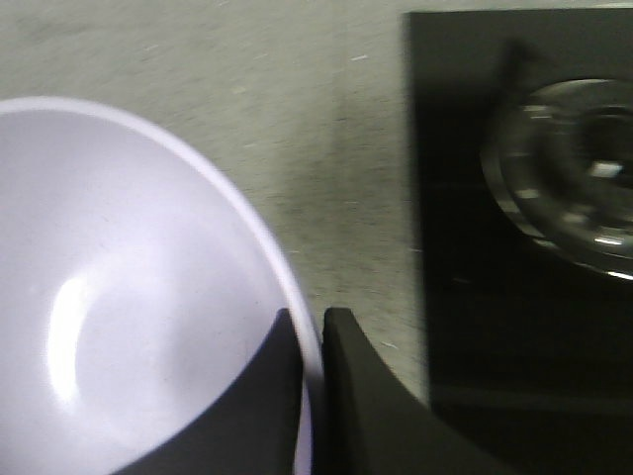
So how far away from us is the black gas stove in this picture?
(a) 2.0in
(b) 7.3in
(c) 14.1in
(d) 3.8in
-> c
